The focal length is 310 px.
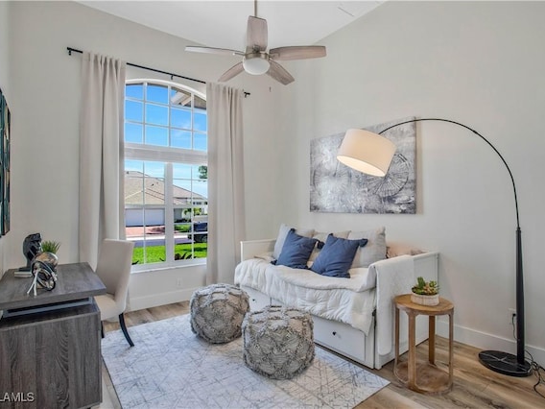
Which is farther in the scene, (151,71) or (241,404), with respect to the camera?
(151,71)

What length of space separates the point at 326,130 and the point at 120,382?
3.50 meters

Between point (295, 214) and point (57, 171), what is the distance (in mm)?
2985

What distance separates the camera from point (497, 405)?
194 centimetres

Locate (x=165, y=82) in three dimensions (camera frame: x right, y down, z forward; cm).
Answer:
(-139, -159, 410)

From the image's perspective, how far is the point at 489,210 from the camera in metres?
2.71

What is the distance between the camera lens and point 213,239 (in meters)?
4.33

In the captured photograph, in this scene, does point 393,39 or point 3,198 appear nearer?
point 3,198

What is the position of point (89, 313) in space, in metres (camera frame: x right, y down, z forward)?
(-1.10, 0.66, 1.91)

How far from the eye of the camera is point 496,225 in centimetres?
267

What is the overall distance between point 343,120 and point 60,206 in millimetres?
3391

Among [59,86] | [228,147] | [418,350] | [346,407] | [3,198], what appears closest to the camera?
[346,407]

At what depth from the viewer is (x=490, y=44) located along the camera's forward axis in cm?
269

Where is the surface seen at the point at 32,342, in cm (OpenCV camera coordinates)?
(-131, 75, 173)

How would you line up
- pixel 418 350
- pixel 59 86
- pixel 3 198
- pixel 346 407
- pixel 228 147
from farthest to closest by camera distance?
pixel 228 147
pixel 59 86
pixel 418 350
pixel 3 198
pixel 346 407

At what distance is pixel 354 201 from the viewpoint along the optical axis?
3778 mm

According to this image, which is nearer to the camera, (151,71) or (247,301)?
(247,301)

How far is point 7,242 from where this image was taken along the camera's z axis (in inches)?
117

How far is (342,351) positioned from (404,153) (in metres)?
2.06

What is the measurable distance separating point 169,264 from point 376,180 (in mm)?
2832

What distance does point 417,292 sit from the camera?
2.21 m

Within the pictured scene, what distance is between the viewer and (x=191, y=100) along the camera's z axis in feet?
14.5

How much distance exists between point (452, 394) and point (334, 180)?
8.35 feet
